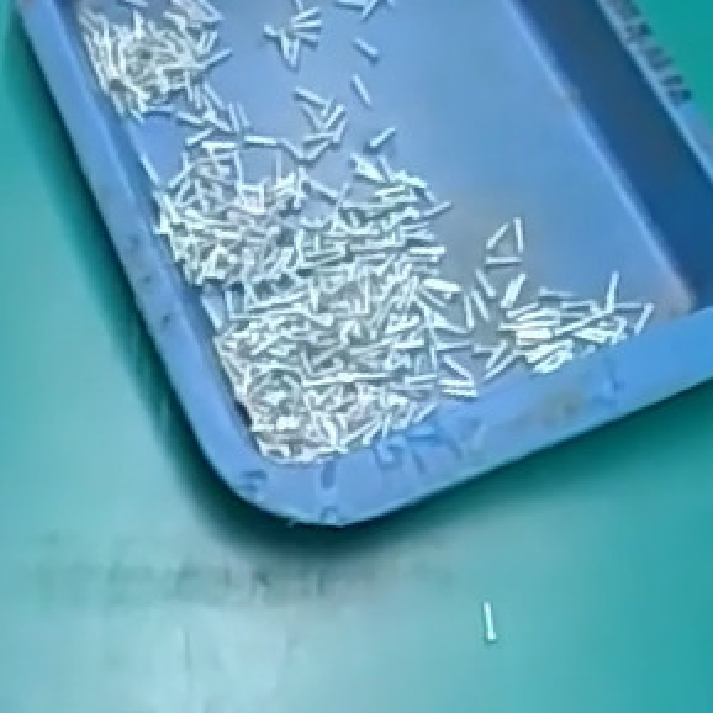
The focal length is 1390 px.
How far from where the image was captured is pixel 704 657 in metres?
0.270

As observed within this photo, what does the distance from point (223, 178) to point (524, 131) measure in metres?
0.067

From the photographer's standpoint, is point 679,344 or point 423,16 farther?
point 423,16

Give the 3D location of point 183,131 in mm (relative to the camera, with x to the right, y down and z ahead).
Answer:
(-37, -49, 296)

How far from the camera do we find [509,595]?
269 mm

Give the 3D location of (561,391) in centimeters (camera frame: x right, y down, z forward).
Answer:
(3.7, 0.6, 25.8)

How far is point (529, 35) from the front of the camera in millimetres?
314

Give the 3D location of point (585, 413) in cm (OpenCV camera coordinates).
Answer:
(4.2, 1.0, 25.7)

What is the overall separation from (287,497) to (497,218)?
82 millimetres

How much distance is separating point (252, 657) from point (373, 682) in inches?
0.90

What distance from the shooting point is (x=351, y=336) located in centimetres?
27.9

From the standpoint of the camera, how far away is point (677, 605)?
0.273m

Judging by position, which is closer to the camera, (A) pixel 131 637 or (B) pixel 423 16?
(A) pixel 131 637

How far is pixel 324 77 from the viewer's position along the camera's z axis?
0.996 feet

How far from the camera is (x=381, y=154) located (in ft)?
0.975

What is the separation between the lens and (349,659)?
0.862ft

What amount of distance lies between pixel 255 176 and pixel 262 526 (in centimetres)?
7.5

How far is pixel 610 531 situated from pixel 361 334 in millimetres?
62

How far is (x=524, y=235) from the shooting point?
0.959 ft

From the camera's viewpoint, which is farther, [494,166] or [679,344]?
[494,166]

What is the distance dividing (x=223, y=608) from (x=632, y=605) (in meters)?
0.078
